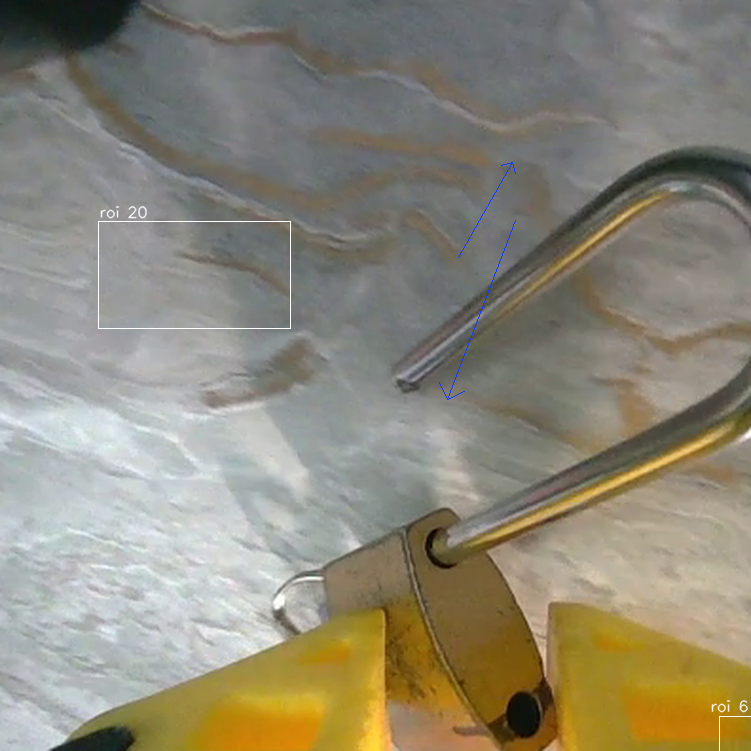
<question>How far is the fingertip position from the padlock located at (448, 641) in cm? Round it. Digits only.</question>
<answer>1</answer>
